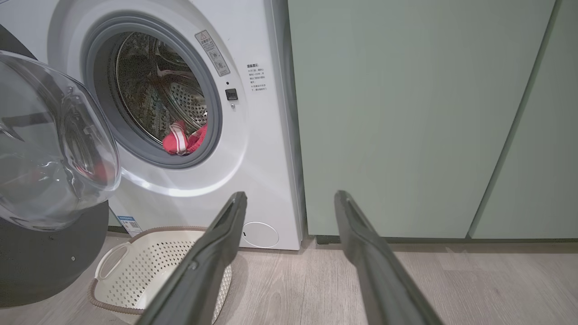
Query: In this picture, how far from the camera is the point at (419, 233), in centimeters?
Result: 61.3 cm
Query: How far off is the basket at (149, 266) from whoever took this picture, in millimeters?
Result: 683 mm
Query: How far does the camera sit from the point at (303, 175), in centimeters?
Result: 55.6 cm
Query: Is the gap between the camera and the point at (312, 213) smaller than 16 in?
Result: nope
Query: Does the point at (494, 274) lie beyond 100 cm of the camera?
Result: nope
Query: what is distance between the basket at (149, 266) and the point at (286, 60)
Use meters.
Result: 0.713 m
